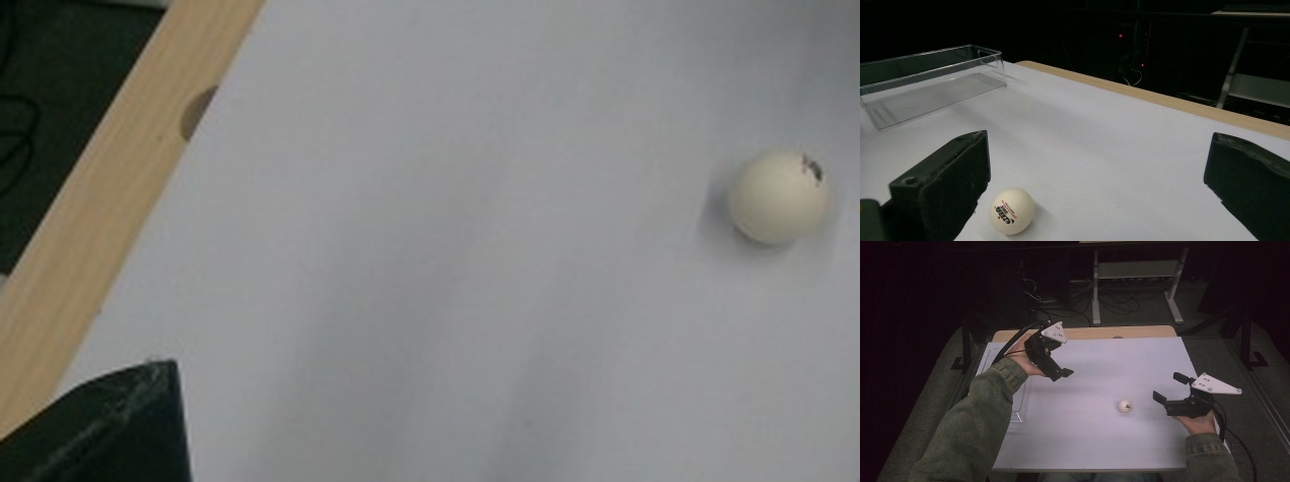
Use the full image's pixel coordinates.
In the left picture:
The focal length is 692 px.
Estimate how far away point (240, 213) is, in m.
0.391
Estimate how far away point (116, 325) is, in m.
0.382
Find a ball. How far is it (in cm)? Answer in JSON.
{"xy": [778, 198], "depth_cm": 28.6}
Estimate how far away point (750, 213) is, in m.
0.293
